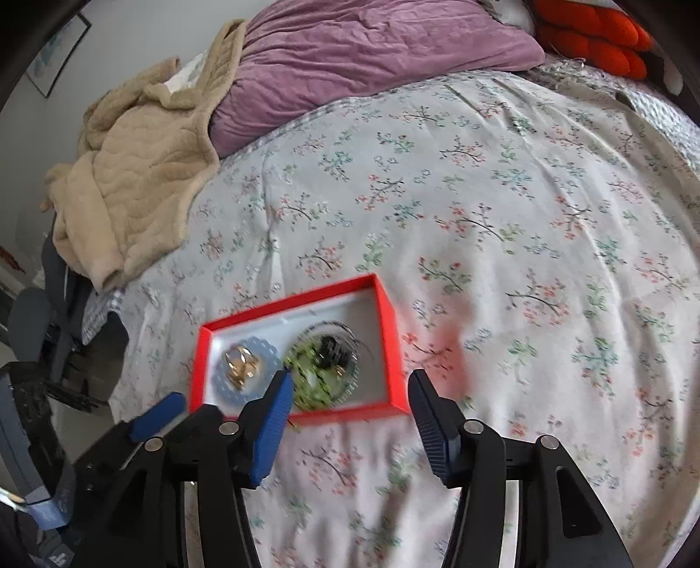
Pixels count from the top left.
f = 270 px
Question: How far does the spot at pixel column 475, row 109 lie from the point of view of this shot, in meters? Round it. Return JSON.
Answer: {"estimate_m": 0.26}

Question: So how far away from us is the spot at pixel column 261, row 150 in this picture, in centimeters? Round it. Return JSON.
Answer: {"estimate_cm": 40}

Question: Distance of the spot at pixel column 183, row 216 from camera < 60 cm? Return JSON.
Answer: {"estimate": true}

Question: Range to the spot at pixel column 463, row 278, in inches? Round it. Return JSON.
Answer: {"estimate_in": 8}

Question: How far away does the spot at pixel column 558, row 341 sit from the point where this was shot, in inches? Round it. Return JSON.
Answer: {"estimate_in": 6}

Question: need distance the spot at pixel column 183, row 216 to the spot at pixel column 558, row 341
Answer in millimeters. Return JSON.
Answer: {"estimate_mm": 556}

